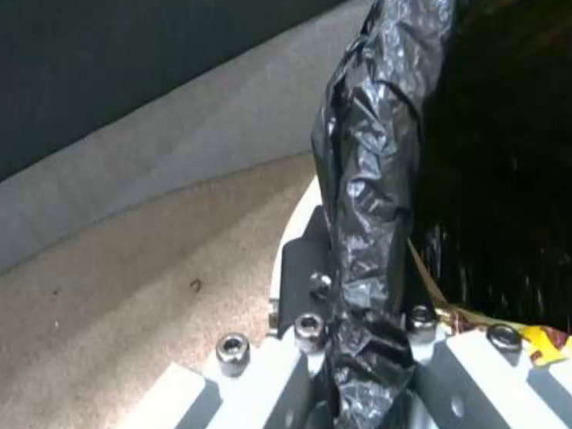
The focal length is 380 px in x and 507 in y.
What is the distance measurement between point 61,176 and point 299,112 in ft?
0.98

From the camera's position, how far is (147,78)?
38.2cm

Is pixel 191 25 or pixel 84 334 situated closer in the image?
pixel 191 25

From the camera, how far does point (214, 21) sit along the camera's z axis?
382mm

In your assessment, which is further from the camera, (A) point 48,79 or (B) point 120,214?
(B) point 120,214

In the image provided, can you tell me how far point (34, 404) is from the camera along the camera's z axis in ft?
1.47

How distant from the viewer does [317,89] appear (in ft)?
1.60

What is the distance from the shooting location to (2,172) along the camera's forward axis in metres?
0.37

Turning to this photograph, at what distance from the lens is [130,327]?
0.47 metres

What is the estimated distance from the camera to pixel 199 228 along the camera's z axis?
52.9cm

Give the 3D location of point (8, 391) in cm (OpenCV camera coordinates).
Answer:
(-35.1, 16.8, 46.1)

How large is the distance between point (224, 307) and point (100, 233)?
23.0cm

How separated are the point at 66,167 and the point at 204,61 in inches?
7.57

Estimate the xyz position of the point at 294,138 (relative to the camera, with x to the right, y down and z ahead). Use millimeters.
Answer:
(11, -80, 535)

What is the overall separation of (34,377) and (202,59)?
0.37m

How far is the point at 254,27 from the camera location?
1.341 ft

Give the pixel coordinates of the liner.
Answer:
(367, 188)

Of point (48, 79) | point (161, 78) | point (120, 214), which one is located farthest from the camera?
point (120, 214)
